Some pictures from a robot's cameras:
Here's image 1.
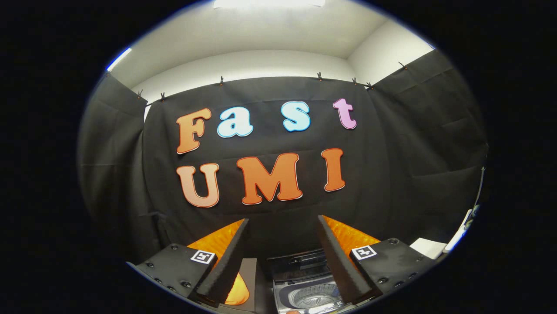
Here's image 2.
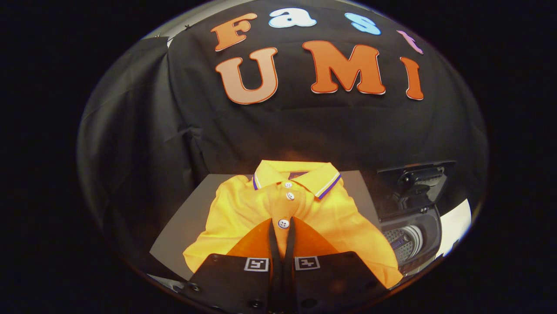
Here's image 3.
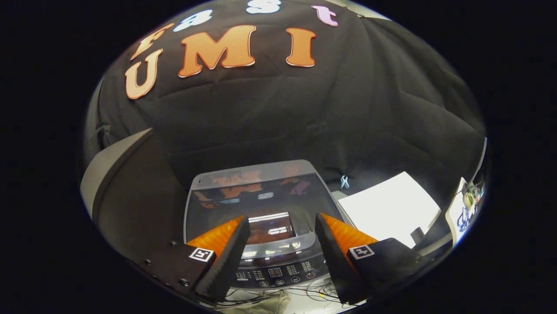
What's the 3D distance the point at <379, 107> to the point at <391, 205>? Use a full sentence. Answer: Taking depth into account, the point at <379, 107> and the point at <391, 205> are 84.6 cm apart.
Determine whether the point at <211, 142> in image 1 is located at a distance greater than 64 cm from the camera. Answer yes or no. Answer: yes
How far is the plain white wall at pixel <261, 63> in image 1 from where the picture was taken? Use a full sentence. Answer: From the lens, the plain white wall at pixel <261, 63> in image 1 is about 110.4 cm away.
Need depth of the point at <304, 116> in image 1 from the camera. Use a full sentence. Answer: The depth at the point at <304, 116> in image 1 is 95.3 cm.
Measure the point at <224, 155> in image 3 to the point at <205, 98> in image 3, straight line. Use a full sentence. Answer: The distance separating the point at <224, 155> in image 3 and the point at <205, 98> in image 3 is roughly 37.5 cm.
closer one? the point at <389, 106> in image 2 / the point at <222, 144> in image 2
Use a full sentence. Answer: The point at <389, 106> in image 2 and the point at <222, 144> in image 2 differ in depth, and the closer of them is the point at <389, 106> in image 2.
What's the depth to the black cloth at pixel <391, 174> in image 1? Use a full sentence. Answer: The z-distance from the camera to the black cloth at pixel <391, 174> in image 1 is 97.1 cm.
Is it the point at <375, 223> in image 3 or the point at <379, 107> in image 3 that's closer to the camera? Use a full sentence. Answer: Of the point at <375, 223> in image 3 and the point at <379, 107> in image 3, nearest the camera position is the point at <375, 223> in image 3.
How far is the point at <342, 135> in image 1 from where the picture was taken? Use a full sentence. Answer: Looking through the camera, the point at <342, 135> in image 1 is about 98.2 cm away.
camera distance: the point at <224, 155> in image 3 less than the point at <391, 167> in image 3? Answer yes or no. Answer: yes
